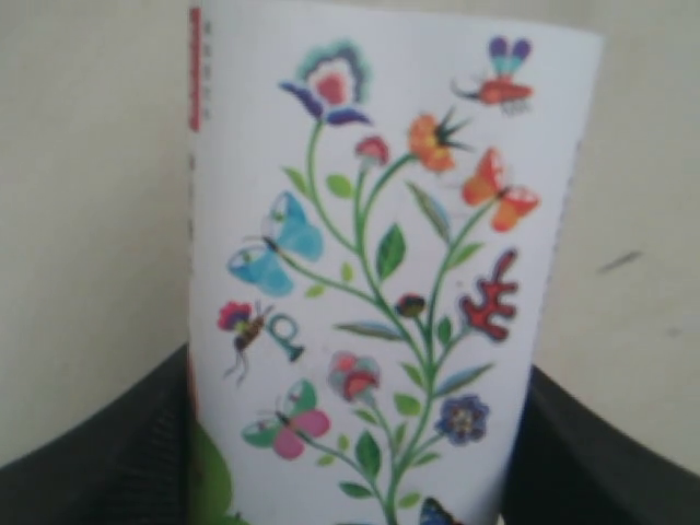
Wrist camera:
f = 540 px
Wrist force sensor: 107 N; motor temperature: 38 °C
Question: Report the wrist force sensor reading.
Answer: It reads 107 N.

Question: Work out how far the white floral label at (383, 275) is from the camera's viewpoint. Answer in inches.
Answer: About 2.9 inches.

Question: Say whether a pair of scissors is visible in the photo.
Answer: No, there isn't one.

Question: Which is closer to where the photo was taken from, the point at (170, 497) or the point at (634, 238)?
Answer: The point at (170, 497).

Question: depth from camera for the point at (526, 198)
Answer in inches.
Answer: About 2.8 inches.

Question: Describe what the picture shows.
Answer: A white object decorated with colorful flowers, butterflies and insects on green stems sits between dark gripper fingers above a pale surface.

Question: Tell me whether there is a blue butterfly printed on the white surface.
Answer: Yes, a light blue butterfly is printed on the left side of the design.

